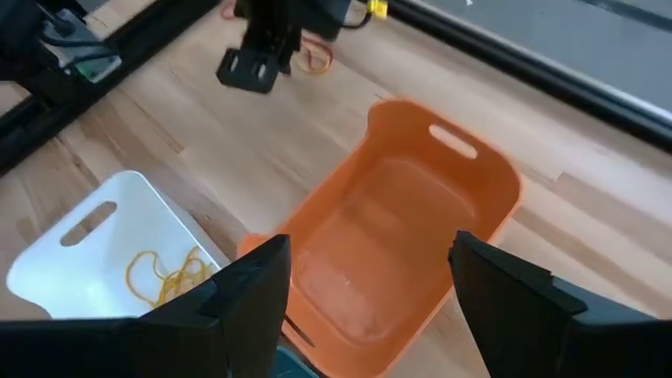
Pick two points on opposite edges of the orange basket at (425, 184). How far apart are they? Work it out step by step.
True size ≈ 21.0 cm
Edge pixels: (298, 347), (464, 131)
Size in pixels = √((464 − 298)² + (347 − 131)²) = 272 px
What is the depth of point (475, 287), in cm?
8.9
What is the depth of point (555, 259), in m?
0.299
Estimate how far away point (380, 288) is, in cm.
31.1
